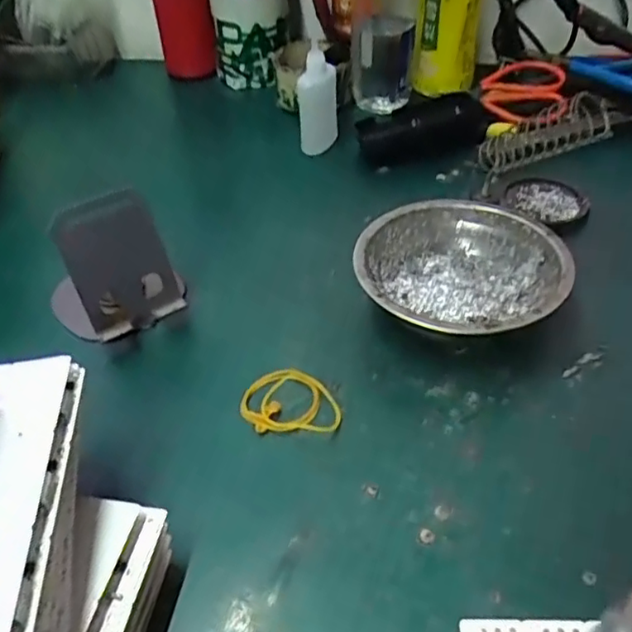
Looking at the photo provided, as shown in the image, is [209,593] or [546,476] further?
[546,476]

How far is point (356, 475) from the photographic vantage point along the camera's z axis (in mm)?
309

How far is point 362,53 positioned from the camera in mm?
581

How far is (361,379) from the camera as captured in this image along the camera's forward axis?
35.5cm

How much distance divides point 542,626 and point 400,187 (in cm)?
35.0

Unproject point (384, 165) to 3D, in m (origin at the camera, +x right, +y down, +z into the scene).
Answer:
(0.058, -0.127, 0.509)

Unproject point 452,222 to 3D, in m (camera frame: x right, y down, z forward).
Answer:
(0.094, -0.064, 0.413)

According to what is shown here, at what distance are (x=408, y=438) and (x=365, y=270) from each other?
10.5cm

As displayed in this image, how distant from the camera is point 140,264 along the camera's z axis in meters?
0.380

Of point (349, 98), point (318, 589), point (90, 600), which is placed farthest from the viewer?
point (349, 98)

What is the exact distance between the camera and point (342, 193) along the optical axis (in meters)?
0.528

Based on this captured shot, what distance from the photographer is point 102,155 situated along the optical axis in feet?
2.090

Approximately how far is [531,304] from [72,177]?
19.77 inches

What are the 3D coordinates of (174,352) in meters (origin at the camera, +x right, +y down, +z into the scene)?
(-0.090, 0.023, 0.383)

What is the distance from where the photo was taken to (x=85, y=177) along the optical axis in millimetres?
647

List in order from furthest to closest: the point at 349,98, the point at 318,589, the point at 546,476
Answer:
the point at 349,98 > the point at 546,476 > the point at 318,589

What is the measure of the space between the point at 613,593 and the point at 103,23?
0.712m

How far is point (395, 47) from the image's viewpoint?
0.539m

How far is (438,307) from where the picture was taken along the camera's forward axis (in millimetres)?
371

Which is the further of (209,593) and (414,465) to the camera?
(414,465)

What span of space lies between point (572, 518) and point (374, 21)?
45.7cm

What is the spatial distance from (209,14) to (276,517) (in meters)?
0.519

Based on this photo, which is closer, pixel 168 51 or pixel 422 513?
pixel 422 513
